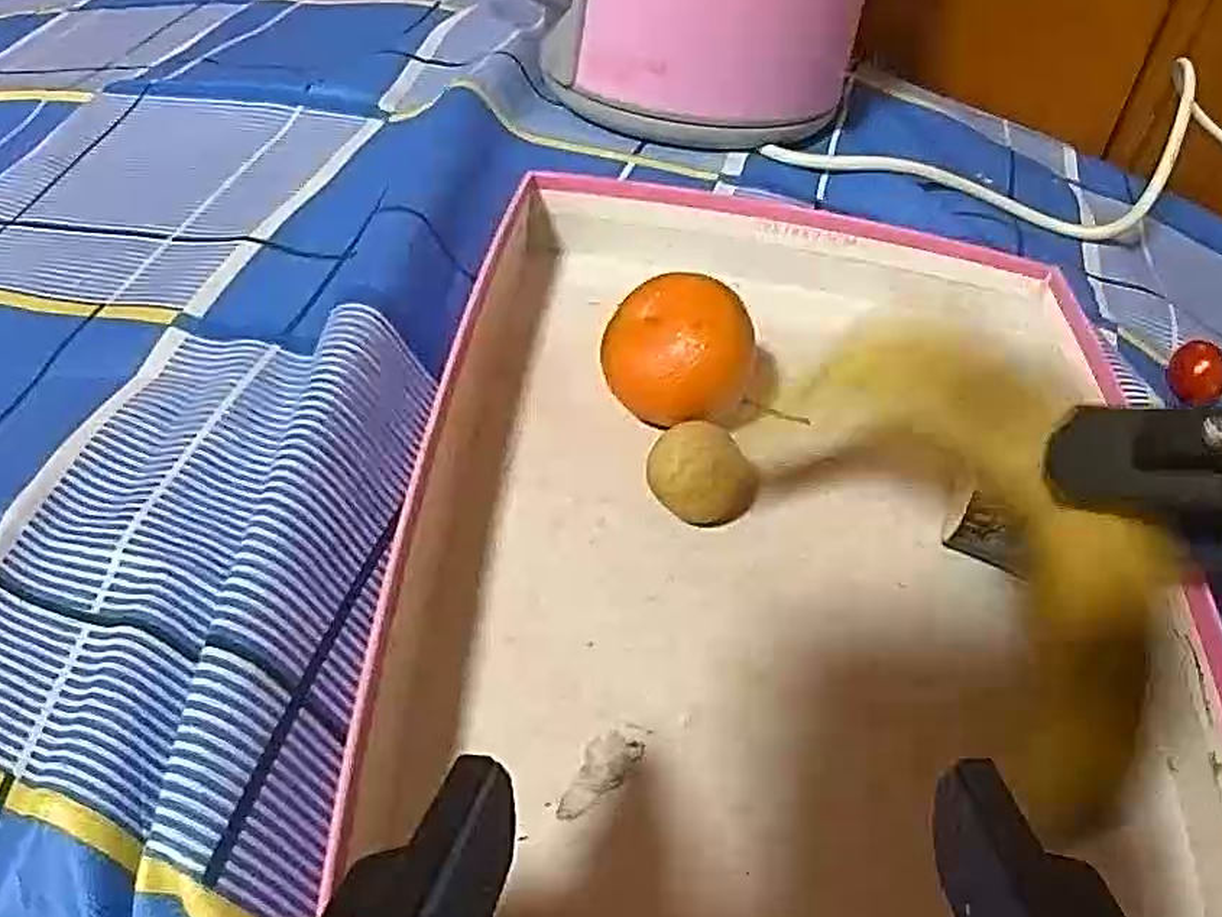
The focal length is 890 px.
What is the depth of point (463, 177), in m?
0.286
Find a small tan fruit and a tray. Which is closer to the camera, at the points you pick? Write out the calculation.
Small tan fruit: at (703, 472), depth ≈ 21.2 cm
Tray: at (425, 472), depth ≈ 18.0 cm
Compare the depths: 18.0 < 21.2
Answer: tray
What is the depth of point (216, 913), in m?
0.120
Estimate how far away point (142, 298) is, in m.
0.244
